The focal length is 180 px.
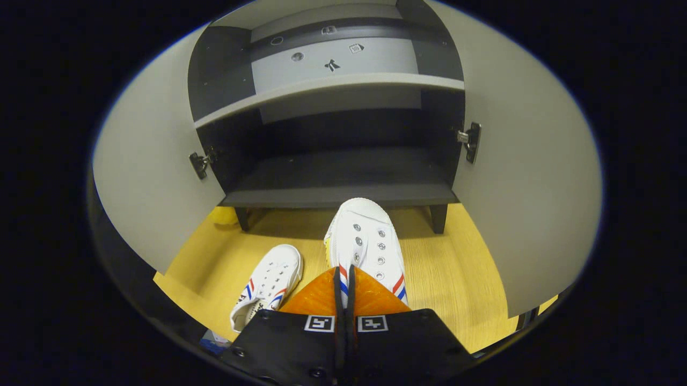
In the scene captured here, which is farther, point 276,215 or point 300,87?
point 276,215

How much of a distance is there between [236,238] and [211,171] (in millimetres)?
200

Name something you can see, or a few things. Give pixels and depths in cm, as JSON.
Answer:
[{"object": "white shoe", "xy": [362, 233], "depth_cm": 16.5}]

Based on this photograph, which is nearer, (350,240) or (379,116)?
(350,240)

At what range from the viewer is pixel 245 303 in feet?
0.58

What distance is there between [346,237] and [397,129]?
0.41 metres

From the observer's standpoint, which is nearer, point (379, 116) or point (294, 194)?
point (294, 194)

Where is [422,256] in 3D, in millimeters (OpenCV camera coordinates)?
(143, 124, 273)

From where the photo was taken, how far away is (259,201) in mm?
279

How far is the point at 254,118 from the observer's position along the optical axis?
0.41m

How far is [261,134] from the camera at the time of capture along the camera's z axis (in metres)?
0.46

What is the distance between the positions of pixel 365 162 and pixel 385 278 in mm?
281

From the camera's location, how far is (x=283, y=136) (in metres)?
0.51

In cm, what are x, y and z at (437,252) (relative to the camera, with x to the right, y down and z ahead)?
(17.4, 11.9, 27.3)

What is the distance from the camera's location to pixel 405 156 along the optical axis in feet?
1.20

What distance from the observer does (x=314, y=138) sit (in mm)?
499

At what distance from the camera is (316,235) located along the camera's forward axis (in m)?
0.35

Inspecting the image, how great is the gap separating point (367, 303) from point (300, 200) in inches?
8.42
